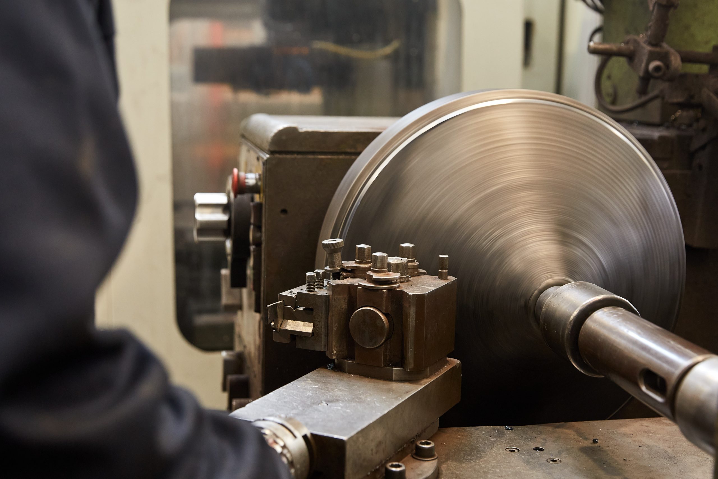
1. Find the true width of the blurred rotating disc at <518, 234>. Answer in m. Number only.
0.45
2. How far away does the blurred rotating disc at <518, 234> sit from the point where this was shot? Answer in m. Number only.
1.27
